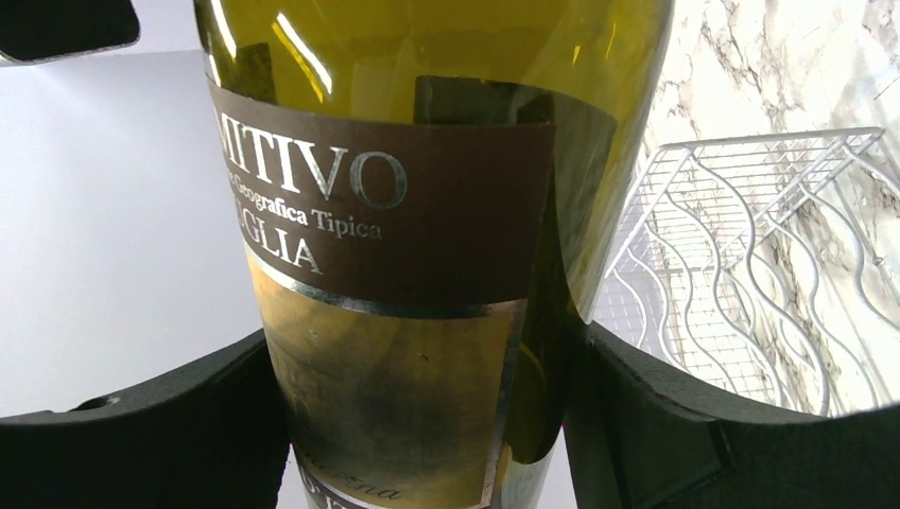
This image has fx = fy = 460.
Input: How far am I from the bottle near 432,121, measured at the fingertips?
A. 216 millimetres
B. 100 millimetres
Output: B. 100 millimetres
